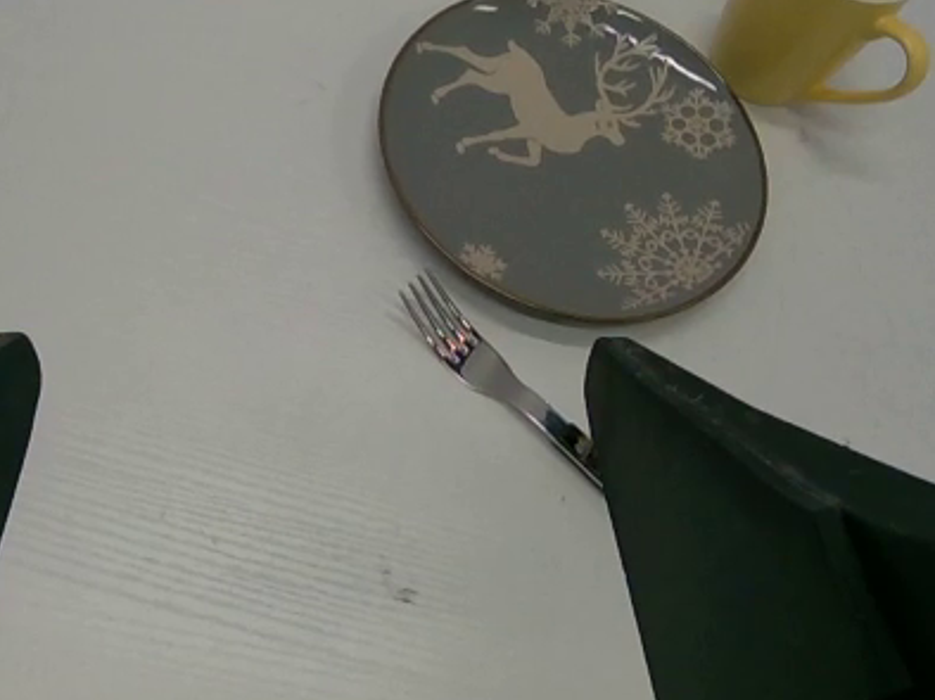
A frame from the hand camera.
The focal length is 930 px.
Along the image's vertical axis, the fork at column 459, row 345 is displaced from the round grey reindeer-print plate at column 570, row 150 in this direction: down.
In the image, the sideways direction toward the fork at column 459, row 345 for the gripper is right.
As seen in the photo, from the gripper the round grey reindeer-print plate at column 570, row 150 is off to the right.
